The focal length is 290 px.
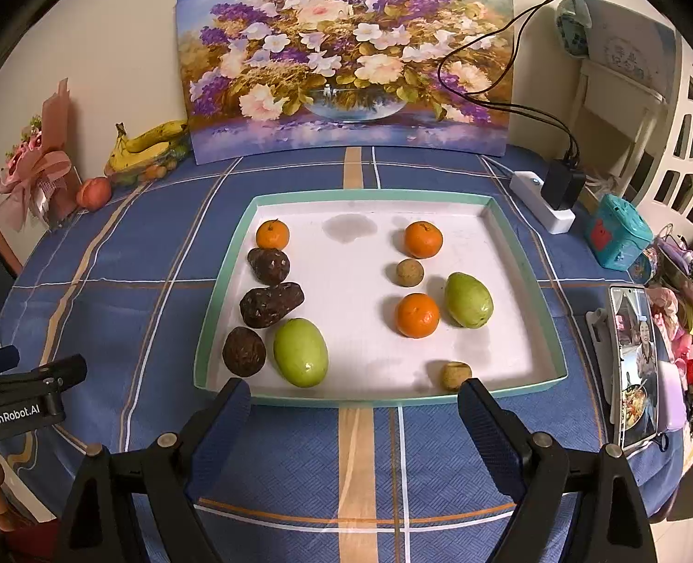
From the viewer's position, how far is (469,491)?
0.14 metres

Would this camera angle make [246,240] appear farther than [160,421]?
Yes

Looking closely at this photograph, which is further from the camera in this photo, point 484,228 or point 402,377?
point 484,228

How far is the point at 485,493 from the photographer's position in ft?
0.46

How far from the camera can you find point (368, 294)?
254mm

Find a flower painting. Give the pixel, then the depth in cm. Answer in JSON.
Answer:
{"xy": [349, 69], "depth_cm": 36.7}

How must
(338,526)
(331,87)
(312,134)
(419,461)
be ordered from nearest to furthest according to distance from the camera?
(338,526), (419,461), (331,87), (312,134)

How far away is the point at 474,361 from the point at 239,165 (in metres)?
0.46

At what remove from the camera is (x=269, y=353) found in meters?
0.22

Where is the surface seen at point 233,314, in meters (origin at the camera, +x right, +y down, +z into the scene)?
(-0.104, 0.029, 0.246)

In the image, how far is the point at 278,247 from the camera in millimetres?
279

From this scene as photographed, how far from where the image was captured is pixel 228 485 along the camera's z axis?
151mm

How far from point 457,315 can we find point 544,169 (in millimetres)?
459

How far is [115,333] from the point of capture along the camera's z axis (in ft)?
0.78

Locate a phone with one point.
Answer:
(634, 365)

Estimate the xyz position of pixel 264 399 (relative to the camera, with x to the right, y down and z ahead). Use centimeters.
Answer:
(-5.6, 7.9, 17.5)

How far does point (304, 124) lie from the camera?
43.0 cm

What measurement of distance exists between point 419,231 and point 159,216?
14.82 inches

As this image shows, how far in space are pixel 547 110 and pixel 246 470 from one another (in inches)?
29.75
